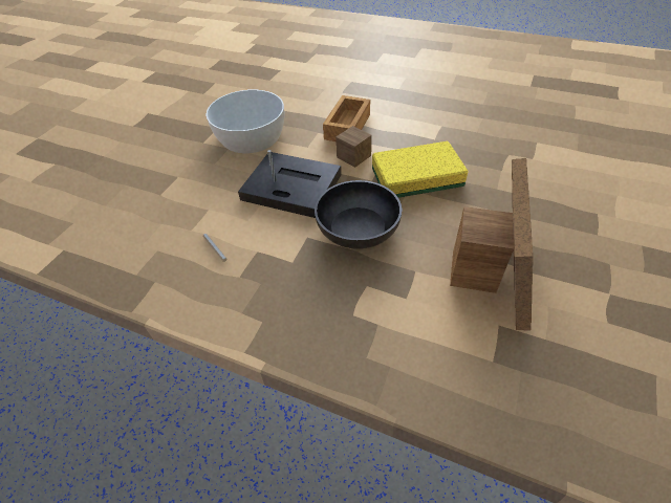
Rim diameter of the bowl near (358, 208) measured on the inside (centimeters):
9
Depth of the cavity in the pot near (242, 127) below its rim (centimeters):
4
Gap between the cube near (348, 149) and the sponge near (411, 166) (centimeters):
2
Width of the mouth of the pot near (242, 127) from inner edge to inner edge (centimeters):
11
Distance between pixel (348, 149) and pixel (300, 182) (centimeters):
8
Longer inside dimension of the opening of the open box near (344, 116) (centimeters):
7
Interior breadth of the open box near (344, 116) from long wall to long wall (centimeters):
3
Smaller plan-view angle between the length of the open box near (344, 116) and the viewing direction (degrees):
23
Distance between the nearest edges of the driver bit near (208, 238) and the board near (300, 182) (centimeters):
7
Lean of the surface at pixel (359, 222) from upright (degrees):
90
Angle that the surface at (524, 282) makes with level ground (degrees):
90
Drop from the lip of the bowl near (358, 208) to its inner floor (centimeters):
3
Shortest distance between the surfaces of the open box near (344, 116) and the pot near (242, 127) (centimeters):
6
